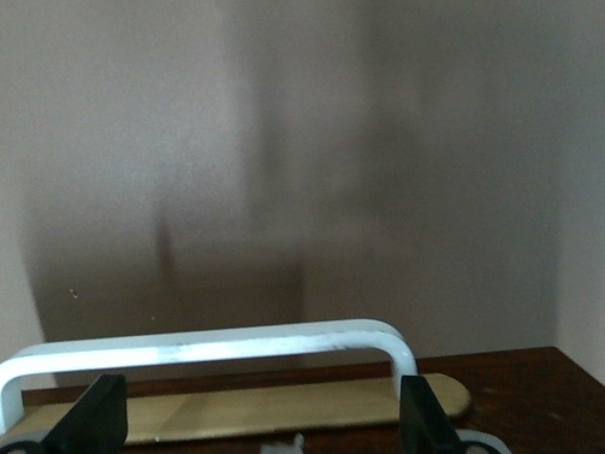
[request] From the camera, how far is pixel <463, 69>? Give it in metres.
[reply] 0.284
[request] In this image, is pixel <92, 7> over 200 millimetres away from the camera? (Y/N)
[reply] Y
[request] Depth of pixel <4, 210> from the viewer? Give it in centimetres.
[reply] 29.9
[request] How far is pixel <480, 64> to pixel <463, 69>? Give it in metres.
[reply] 0.011
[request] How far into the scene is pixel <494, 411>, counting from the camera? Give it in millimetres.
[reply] 202
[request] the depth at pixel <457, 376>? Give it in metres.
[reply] 0.224
